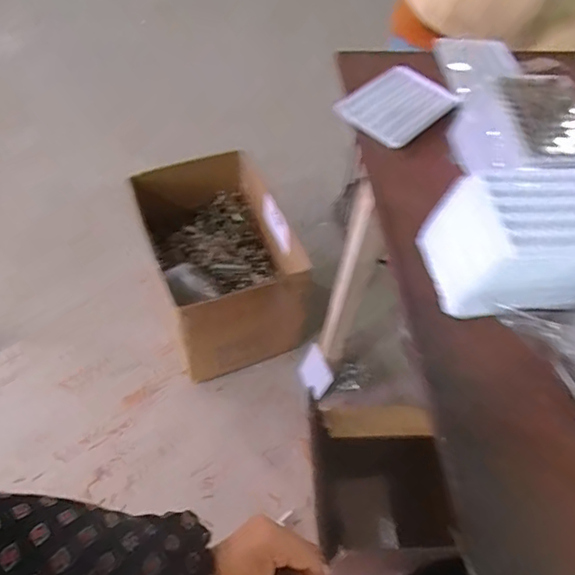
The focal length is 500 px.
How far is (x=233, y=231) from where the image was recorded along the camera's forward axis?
1.231 m

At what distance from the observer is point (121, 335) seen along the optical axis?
1252 mm

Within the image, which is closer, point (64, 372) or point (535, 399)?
point (535, 399)

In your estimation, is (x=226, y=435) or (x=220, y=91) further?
(x=220, y=91)

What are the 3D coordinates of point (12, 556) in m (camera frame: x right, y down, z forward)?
(-0.183, 0.179, 0.335)

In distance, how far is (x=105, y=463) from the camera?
1.053m

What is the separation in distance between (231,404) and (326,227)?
63.8 cm

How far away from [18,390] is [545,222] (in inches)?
44.44

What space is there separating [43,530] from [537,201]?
1.472 feet

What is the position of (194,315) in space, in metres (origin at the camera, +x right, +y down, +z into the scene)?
(-0.176, 0.054, 0.954)

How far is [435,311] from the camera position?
0.462m

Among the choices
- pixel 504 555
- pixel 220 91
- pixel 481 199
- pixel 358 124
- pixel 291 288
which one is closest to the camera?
pixel 504 555

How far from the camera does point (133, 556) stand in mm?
366

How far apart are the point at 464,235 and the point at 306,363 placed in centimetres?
75.0

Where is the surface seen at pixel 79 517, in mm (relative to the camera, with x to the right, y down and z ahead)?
(-152, 169, 370)

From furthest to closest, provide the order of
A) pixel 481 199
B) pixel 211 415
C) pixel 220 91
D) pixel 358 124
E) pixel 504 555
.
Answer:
pixel 220 91 > pixel 211 415 > pixel 358 124 > pixel 481 199 > pixel 504 555

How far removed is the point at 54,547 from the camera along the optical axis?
349 mm

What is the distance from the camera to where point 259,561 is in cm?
38.2

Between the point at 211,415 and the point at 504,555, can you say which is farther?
the point at 211,415

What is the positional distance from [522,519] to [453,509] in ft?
0.200

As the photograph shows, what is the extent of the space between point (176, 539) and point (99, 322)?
0.969m

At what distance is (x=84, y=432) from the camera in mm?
1086

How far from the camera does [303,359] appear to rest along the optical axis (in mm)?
1152
